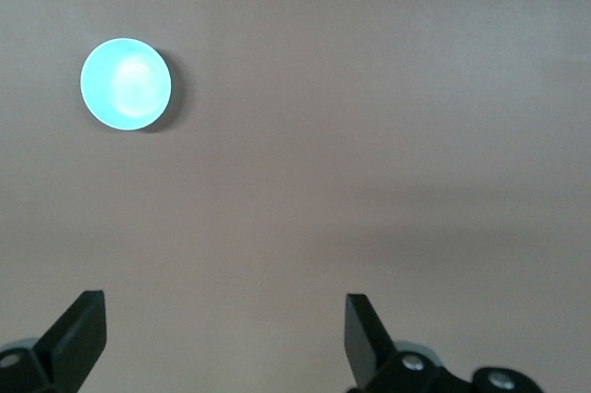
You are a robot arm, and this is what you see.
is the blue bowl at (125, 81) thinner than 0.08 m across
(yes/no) no
